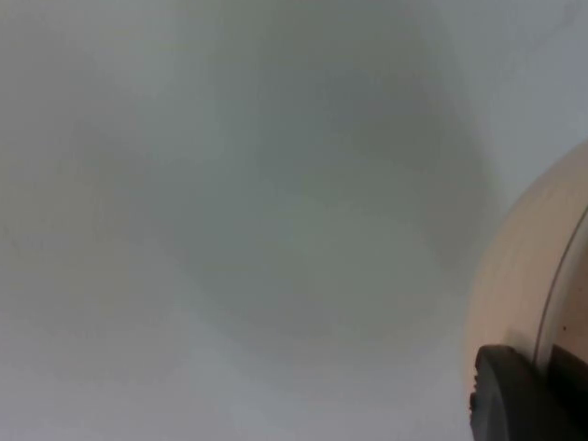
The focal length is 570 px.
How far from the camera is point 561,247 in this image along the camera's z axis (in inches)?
4.39

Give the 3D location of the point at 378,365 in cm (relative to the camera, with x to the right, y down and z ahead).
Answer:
(3.8, 6.5, 25.6)

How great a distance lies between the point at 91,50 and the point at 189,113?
4.3 cm

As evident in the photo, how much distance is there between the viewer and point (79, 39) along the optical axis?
221mm

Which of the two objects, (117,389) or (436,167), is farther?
(436,167)

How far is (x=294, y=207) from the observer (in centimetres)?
24.5

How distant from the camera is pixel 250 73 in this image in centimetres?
23.9

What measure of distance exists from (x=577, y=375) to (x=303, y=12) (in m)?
0.190

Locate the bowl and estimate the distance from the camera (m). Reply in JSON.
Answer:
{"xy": [525, 275], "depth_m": 0.120}

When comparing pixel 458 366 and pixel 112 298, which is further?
pixel 458 366

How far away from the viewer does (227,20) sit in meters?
0.237

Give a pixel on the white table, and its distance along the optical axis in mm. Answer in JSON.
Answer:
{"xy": [228, 200], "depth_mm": 237}

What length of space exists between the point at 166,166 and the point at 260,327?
7.7 centimetres

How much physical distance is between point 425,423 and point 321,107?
15.0 centimetres

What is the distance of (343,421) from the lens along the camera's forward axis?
251 millimetres

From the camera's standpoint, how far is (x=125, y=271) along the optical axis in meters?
0.226

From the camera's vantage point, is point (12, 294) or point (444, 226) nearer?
point (12, 294)

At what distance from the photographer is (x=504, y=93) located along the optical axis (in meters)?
0.271

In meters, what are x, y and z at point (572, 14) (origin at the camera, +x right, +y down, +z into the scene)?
(0.135, -0.100, 0.281)
